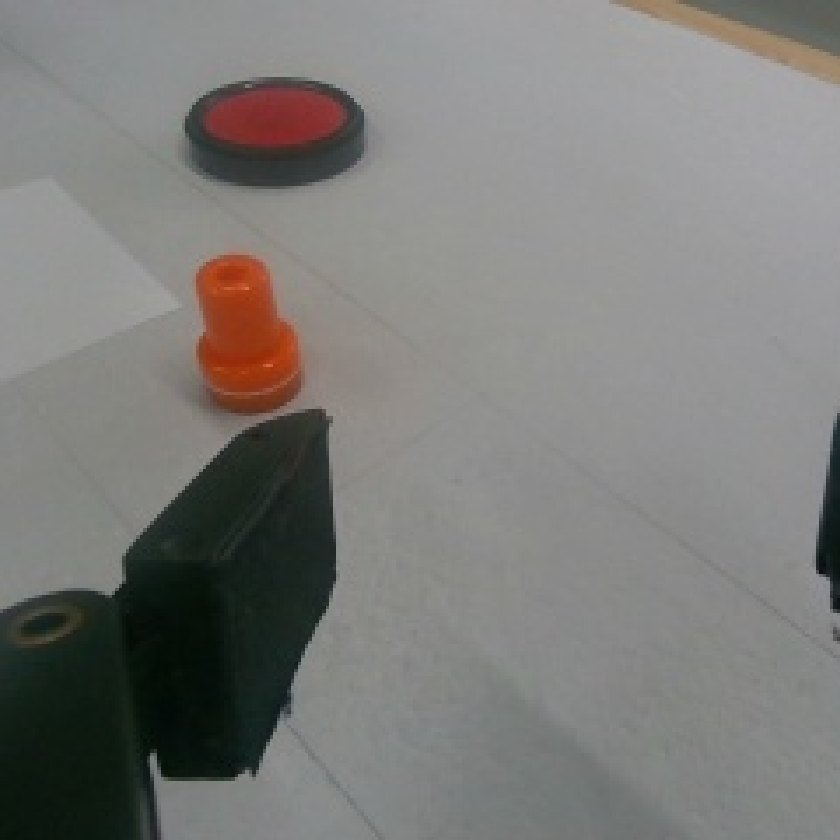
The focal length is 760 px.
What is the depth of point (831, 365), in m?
0.237
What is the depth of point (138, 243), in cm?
25.7
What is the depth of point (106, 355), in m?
0.218
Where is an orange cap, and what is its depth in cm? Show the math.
Position in the image: (250, 344)
Opposite edges: (248, 257), (248, 411)
Size in the image = 411 - 257 = 154 px
Real size ≈ 4.0 cm
Depth = focal length * real size / size in the image = 760 * 4.0 / 154 = 19.7 cm
